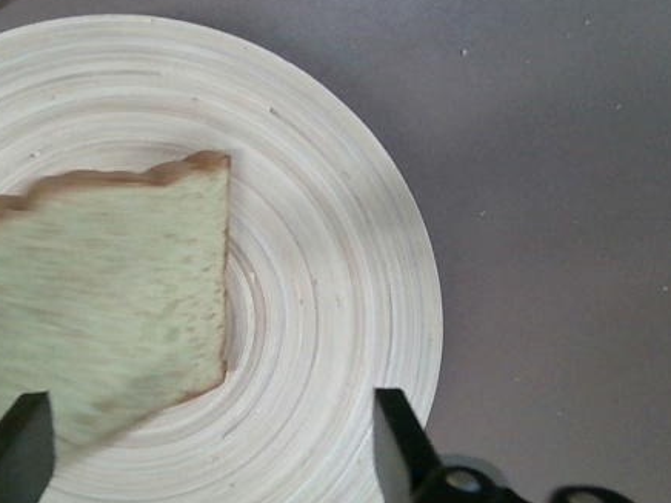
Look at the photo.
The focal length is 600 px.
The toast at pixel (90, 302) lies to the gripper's left.
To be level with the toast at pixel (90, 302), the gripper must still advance 10.6cm.
